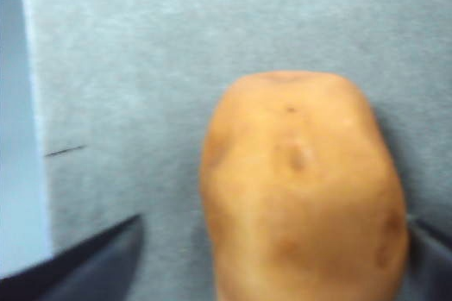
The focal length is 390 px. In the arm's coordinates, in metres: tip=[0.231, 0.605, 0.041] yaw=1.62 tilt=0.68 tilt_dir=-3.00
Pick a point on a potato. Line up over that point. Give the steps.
Potato: pixel (302, 210)
Spot straight below the gripper: (279, 223)
Offset right in the image: about 0.008 m
Offset up in the image: about 0.000 m
Image right, in the arm's axes = (cos(yaw), sin(yaw)) = (cos(1.62), sin(1.62)) = (-0.049, 0.999)
Image up, in the arm's axes = (-sin(yaw), cos(yaw)) = (-0.999, -0.049)
Move = offset right * image right + offset up * image up = 0.008 * (-0.049, 0.999) + 0.000 * (-0.999, -0.049) = (0.000, 0.008) m
Target = tip + move = (0.231, 0.605) + (0.000, 0.008) = (0.231, 0.613) m
Distance to move = sqrt(0.000^2 + 0.008^2) = 0.008 m
Already lined up (within 0.02 m)? 0.008 < 0.02, so yes
